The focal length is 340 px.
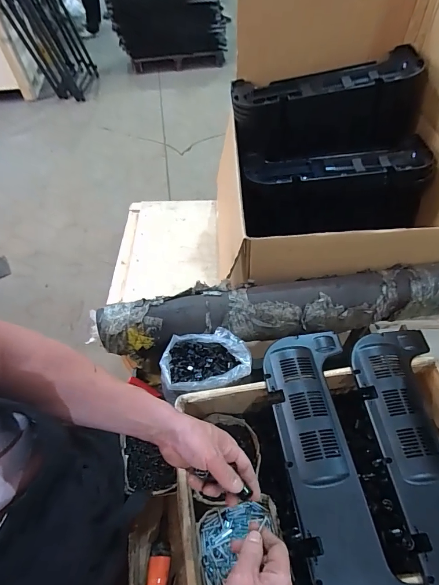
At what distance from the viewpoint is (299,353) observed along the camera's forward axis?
65.8 cm

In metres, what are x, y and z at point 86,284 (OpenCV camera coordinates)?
(-0.756, -0.033, 2.004)

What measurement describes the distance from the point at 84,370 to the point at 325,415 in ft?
1.324

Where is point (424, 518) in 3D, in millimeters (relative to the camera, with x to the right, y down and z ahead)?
(311, 343, 479)

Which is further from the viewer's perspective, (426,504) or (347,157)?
(347,157)

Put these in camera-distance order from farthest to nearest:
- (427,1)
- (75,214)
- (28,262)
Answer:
(75,214) > (28,262) > (427,1)

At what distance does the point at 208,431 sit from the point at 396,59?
41.99 inches

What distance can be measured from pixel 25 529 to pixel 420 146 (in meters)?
1.132

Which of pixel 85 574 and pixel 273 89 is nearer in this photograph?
pixel 85 574

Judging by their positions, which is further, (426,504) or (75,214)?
(75,214)

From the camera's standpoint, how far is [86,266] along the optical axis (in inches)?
82.55

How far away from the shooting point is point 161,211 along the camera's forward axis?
1.265 m

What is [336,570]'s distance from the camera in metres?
0.455

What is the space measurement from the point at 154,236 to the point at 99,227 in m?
1.235

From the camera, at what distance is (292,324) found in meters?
0.737

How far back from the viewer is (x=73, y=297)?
6.481 feet

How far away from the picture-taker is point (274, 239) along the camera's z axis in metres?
0.744

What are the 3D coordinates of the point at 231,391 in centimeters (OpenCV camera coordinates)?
(2.3, 19.0, 63.8)

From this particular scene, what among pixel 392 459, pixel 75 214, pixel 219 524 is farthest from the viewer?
pixel 75 214

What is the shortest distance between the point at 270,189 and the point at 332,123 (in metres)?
0.289

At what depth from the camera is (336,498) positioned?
1.679 feet

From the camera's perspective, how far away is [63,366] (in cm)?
44.5

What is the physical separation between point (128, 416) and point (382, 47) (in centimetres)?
112.5
